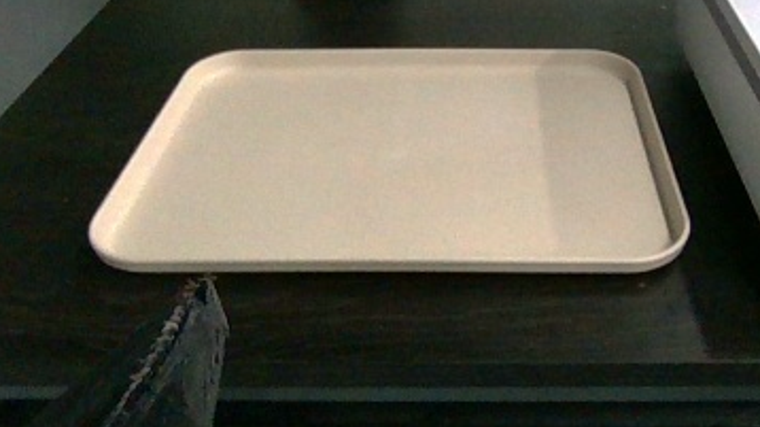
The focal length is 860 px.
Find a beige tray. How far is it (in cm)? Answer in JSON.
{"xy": [395, 158], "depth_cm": 49.7}
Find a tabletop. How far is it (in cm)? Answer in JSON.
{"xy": [24, 221], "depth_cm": 45.0}
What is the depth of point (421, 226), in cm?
44.4
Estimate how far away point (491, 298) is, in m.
0.402
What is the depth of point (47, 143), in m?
0.515
